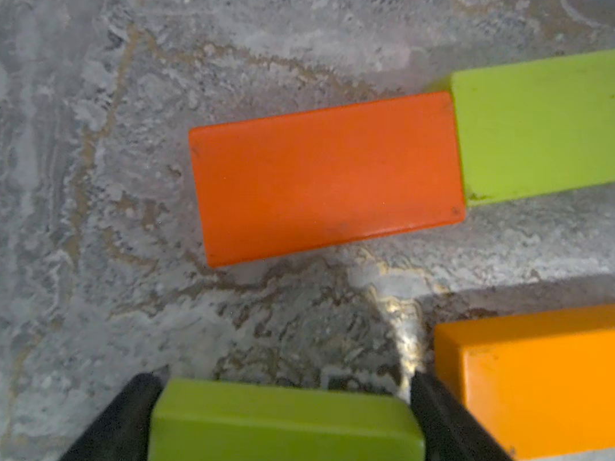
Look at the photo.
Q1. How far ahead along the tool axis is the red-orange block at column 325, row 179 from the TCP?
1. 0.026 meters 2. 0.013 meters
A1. 2

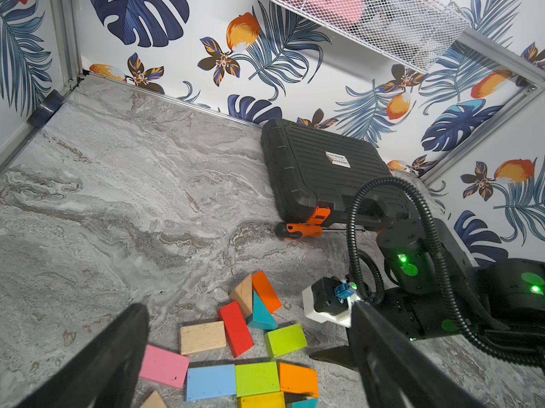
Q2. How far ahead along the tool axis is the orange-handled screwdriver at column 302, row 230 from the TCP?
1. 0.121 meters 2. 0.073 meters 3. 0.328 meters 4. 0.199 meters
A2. 3

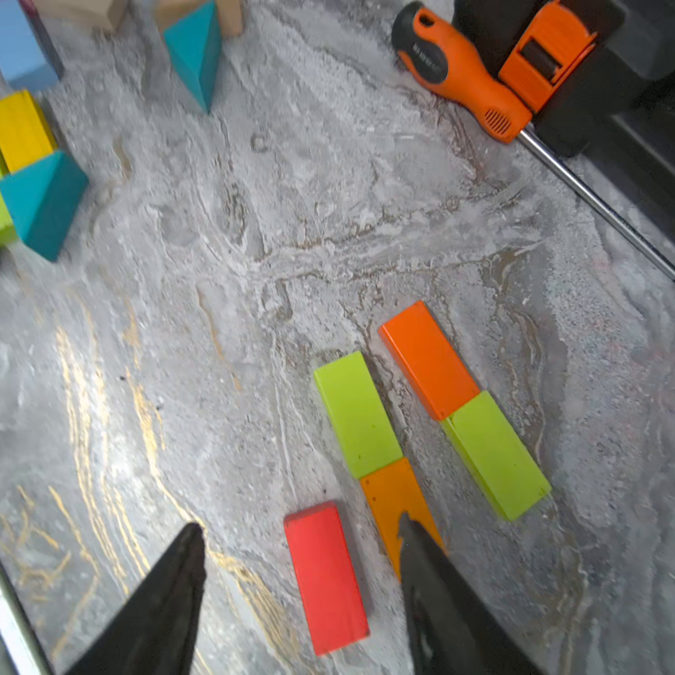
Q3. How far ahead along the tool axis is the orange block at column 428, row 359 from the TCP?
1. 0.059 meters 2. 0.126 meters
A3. 2

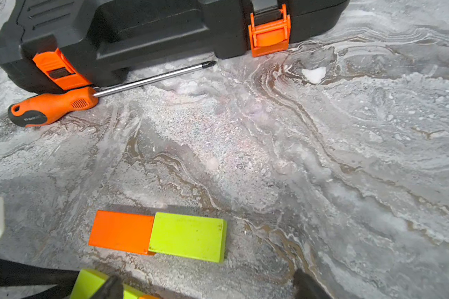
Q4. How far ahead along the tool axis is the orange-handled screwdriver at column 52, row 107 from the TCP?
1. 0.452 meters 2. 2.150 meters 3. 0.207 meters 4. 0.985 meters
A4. 3

